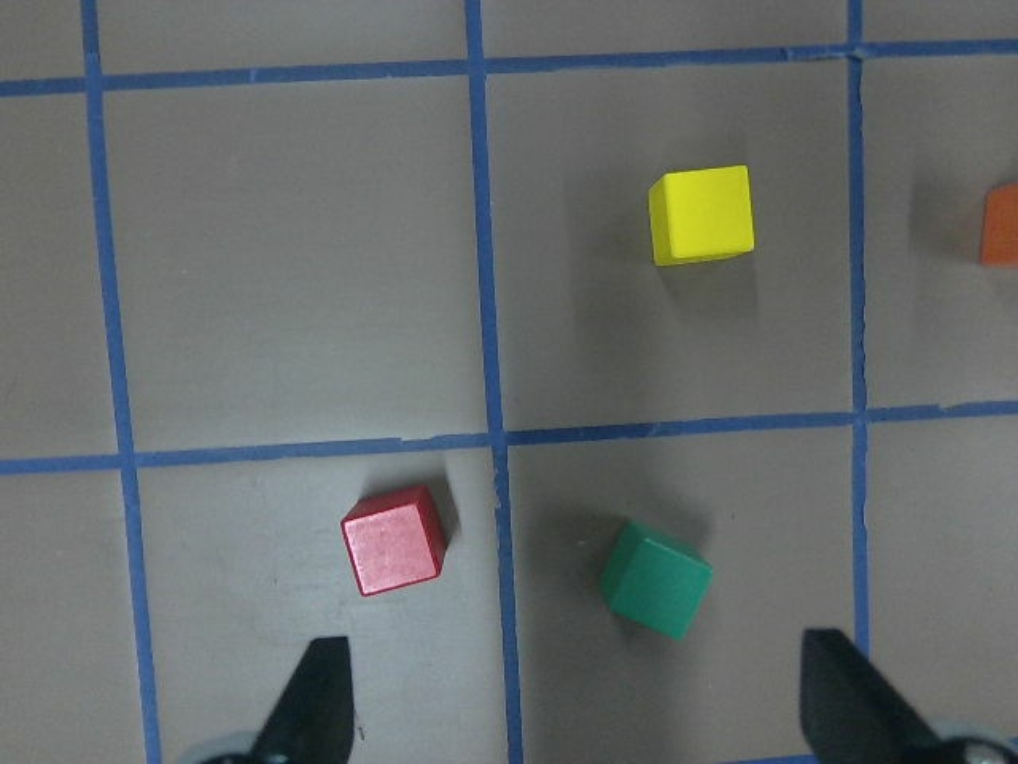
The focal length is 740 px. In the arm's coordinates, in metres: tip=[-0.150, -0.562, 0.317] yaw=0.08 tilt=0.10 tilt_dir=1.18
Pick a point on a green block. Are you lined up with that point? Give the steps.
Green block: at (656, 581)
Spot straight below the gripper: (514, 462)
Gap right in the image: about 0.081 m
Gap up in the image: about -0.068 m
Image right, in the arm's axes = (cos(yaw), sin(yaw)) = (cos(0.08), sin(0.08)) = (0.997, 0.080)
Image up, in the arm's axes = (-sin(yaw), cos(yaw)) = (-0.080, 0.997)
Move = gap right * image right + gap up * image up = 0.081 * (0.997, 0.080) + (-0.068) * (-0.080, 0.997) = (0.086, -0.061) m
Goal = tip + move = (-0.150, -0.562) + (0.086, -0.061) = (-0.064, -0.623) m
Distance to move = sqrt(0.086^2 + (-0.061)^2) = 0.105 m
Lined up (within 0.02 m)? 0.105 >= 0.02, so no
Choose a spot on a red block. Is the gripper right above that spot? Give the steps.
Red block: at (393, 537)
Spot straight below the gripper: (514, 462)
Gap right in the image: about -0.073 m
Gap up in the image: about -0.036 m
Image right, in the arm's axes = (cos(yaw), sin(yaw)) = (cos(0.08), sin(0.08)) = (0.997, 0.080)
Image up, in the arm's axes = (-sin(yaw), cos(yaw)) = (-0.080, 0.997)
Move = gap right * image right + gap up * image up = -0.073 * (0.997, 0.080) + (-0.036) * (-0.080, 0.997) = (-0.070, -0.042) m
Goal = tip + move = (-0.150, -0.562) + (-0.070, -0.042) = (-0.220, -0.604) m
Distance to move = sqrt((-0.070)^2 + (-0.042)^2) = 0.082 m
Lined up (within 0.02 m)? 0.082 >= 0.02, so no
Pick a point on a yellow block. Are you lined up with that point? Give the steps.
Yellow block: at (702, 210)
Spot straight below the gripper: (514, 462)
Gap right in the image: about 0.109 m
Gap up in the image: about 0.149 m
Image right, in the arm's axes = (cos(yaw), sin(yaw)) = (cos(0.08), sin(0.08)) = (0.997, 0.080)
Image up, in the arm's axes = (-sin(yaw), cos(yaw)) = (-0.080, 0.997)
Move = gap right * image right + gap up * image up = 0.109 * (0.997, 0.080) + 0.149 * (-0.080, 0.997) = (0.097, 0.157) m
Goal = tip + move = (-0.150, -0.562) + (0.097, 0.157) = (-0.053, -0.405) m
Distance to move = sqrt(0.097^2 + 0.157^2) = 0.185 m
Lined up (within 0.02 m)? 0.185 >= 0.02, so no
